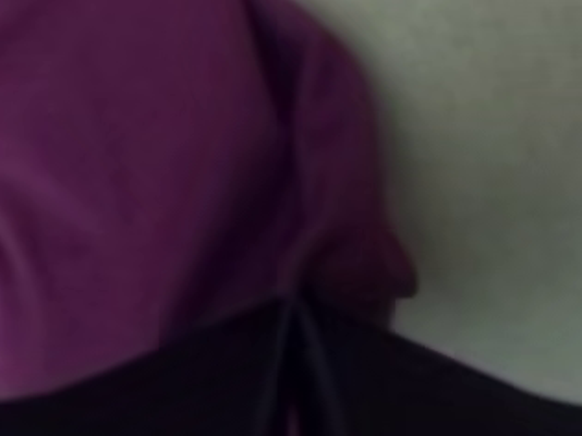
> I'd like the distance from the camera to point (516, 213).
I'd estimate 11.8 centimetres.
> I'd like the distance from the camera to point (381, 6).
I'd estimate 11.8 centimetres.
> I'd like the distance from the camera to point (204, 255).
I'd estimate 13.0 centimetres.
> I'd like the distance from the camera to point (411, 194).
I'd estimate 12.2 centimetres.
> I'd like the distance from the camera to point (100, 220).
I'd estimate 13.4 centimetres.
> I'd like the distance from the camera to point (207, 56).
I'd estimate 12.2 centimetres.
